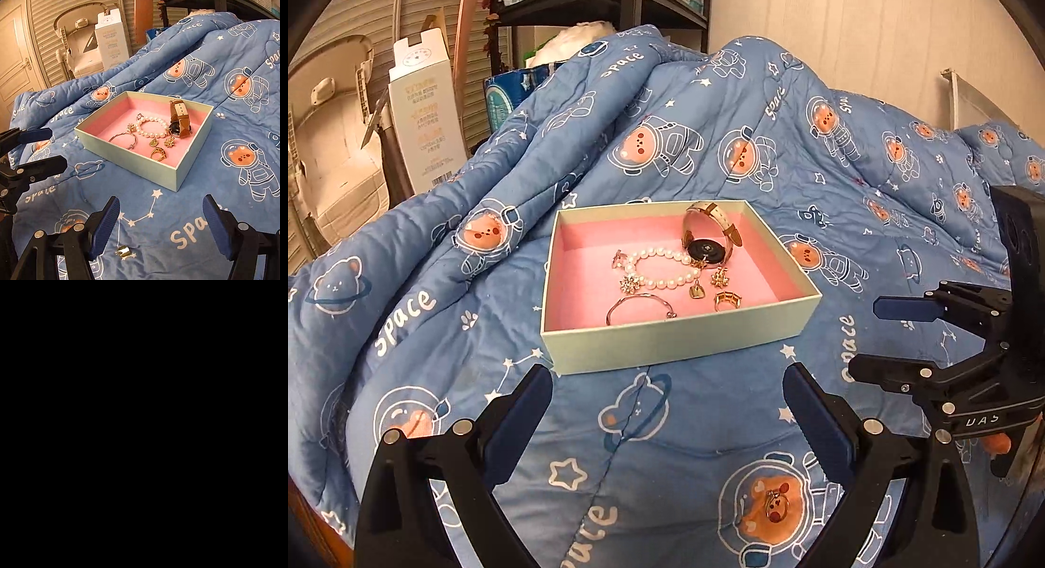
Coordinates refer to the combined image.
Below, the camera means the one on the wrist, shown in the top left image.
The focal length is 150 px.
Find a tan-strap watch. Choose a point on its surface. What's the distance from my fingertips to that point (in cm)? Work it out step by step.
Where the fingertips would meet: at (163, 199), depth ≈ 12.9 cm
Tan-strap watch: at (178, 118), depth ≈ 22.7 cm
Ahead = object depth - fingertip depth = 22.7 - 12.9 = 9.8 cm
Right of the fingertips ≈ 2.5 cm
Down from the fingertips ≈ -9.9 cm
Distance = √(ahead² + right² + down²) = √(9.8² + 2.5² + (-9.9)²) = 14.2 cm
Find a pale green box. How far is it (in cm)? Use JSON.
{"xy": [138, 161], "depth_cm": 18.2}
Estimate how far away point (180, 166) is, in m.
0.166
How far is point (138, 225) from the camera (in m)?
0.163
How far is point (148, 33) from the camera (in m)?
0.439
